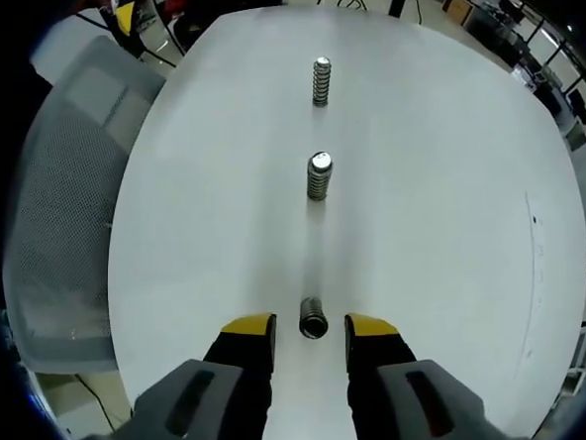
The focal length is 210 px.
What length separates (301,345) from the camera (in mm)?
148

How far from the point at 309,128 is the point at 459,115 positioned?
21.8 cm

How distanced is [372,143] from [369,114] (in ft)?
0.13

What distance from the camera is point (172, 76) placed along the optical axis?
0.776ft

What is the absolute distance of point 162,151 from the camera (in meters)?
0.20

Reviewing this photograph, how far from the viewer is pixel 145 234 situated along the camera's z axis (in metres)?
0.18

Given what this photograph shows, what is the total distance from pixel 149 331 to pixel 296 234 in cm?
18.1

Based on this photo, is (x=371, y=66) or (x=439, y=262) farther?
(x=371, y=66)

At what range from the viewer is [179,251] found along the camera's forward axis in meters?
0.17

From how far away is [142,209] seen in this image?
0.603ft

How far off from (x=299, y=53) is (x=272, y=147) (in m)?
0.17

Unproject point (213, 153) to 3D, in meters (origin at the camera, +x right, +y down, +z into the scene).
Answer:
(-0.080, -0.067, 0.191)

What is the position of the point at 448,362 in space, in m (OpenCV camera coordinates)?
(0.155, 0.144, 0.129)

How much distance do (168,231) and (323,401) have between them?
0.21m

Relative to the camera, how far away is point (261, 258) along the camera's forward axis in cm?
16.6

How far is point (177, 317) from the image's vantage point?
0.515ft

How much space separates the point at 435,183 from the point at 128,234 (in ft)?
1.08

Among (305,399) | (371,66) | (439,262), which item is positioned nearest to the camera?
(305,399)

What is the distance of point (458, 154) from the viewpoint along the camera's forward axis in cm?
17.9

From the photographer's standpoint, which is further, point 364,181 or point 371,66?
point 371,66

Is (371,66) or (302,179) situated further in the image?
(371,66)

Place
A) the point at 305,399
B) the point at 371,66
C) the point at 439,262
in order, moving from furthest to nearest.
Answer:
the point at 371,66, the point at 439,262, the point at 305,399

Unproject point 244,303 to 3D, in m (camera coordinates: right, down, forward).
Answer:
(-0.040, 0.068, 0.158)
